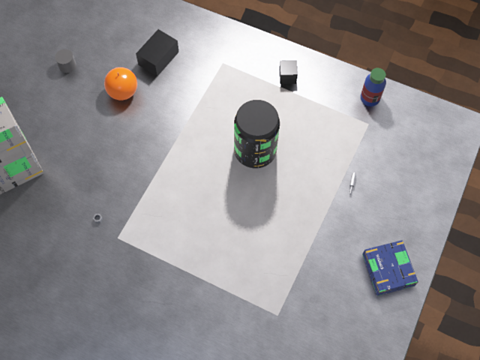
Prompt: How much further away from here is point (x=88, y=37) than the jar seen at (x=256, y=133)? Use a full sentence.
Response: How much farther point (x=88, y=37) is than the jar seen at (x=256, y=133) from the camera: 0.8 ft.

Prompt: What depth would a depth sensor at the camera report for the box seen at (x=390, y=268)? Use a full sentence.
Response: The box seen at (x=390, y=268) lies at roughly 4.3 ft from the camera.

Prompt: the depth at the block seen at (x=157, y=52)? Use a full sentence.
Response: The camera's distance to the block seen at (x=157, y=52) comes out to 4.9 ft.

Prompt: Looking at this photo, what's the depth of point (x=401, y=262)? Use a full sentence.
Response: Point (x=401, y=262) appears at a camera distance of 4.3 ft.

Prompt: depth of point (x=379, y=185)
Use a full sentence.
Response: Point (x=379, y=185) sits 4.6 ft from the camera.

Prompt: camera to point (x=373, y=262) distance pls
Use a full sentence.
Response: Along the camera's viewing axis, point (x=373, y=262) is 4.3 ft out.

